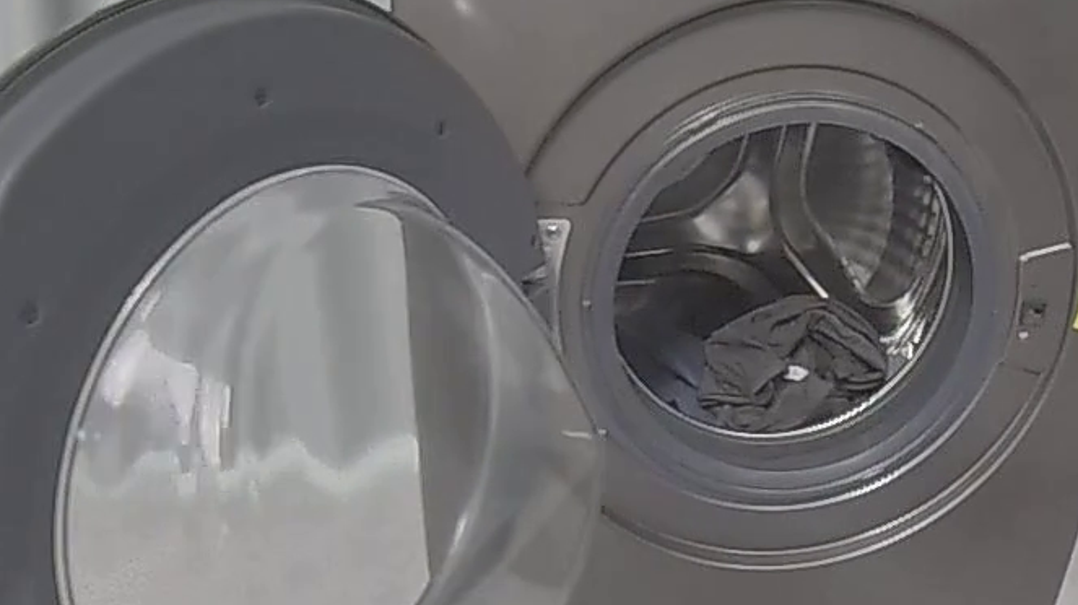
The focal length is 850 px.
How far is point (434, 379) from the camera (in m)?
0.480
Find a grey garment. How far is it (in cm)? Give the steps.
Location: (784, 366)
Endpoints: (703, 388), (878, 338)
Apparent size = sqrt((878 - 703)^2 + (388 - 338)^2) = 182 px
True size: about 18.5 cm
Distance from the camera = focal length * true size / apparent size = 850 * 18.5 / 182 = 86.4 cm
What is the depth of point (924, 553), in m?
0.695
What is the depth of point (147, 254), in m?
0.296
